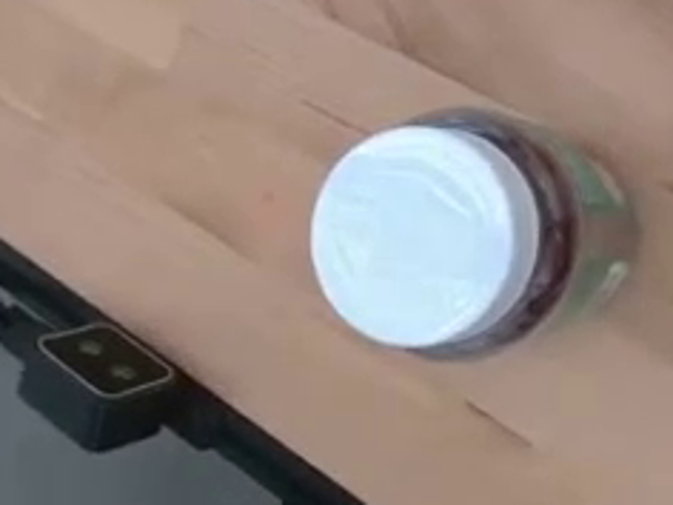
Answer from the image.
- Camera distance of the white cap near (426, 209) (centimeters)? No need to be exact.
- 20 cm.
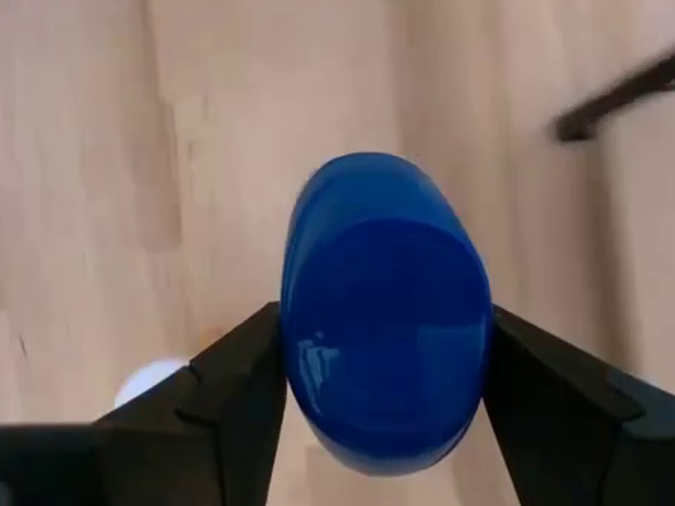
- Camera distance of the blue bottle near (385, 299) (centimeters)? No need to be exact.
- 9 cm.
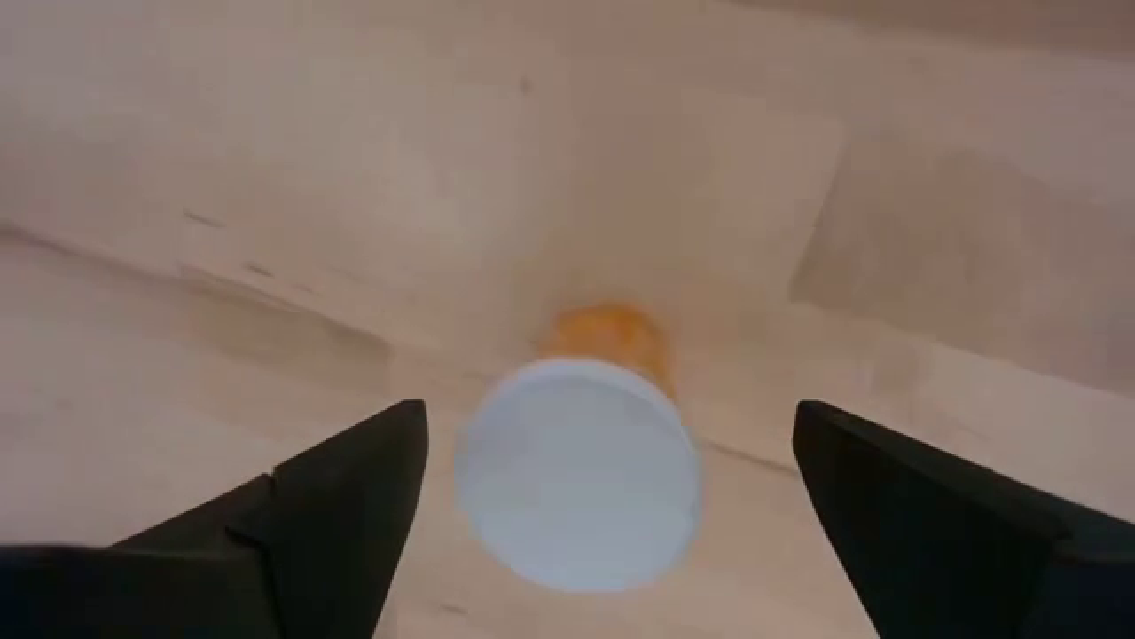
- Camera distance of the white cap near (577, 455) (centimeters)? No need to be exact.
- 10 cm.
